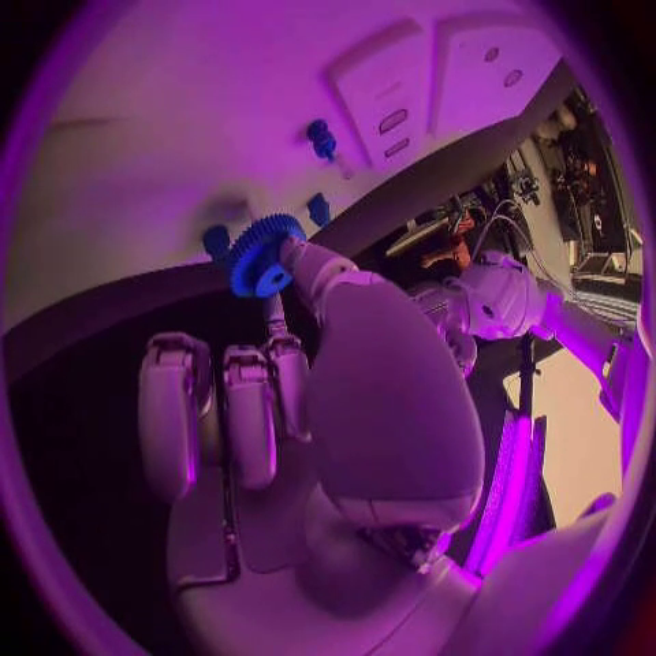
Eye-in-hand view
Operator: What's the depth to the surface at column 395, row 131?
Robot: About 4.0 inches
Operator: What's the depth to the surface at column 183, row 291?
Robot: About 7.6 inches
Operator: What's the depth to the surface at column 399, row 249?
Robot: About 59.5 inches
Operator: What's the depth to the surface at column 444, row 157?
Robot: About 6.9 inches
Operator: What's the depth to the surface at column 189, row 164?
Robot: About 2.5 inches
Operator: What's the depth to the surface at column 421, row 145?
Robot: About 5.2 inches
